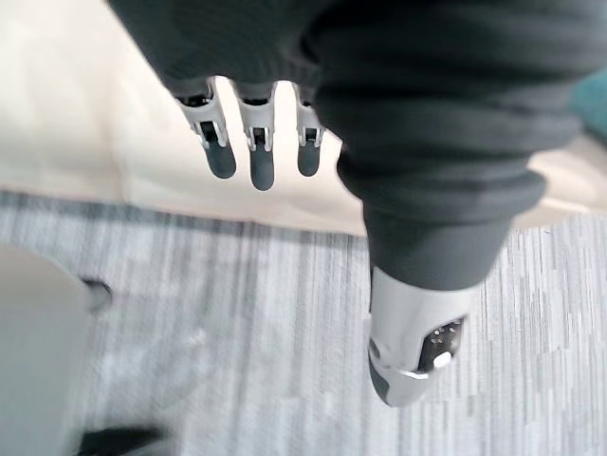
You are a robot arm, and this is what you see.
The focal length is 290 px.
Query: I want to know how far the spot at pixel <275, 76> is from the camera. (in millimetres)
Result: 73
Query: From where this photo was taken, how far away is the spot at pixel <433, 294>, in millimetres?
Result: 70
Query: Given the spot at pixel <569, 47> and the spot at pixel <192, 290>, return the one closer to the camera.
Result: spot at pixel <569, 47>
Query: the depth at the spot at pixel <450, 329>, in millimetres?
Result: 78
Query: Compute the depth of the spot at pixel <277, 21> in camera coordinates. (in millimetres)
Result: 57
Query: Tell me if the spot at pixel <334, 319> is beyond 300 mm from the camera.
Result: Yes.
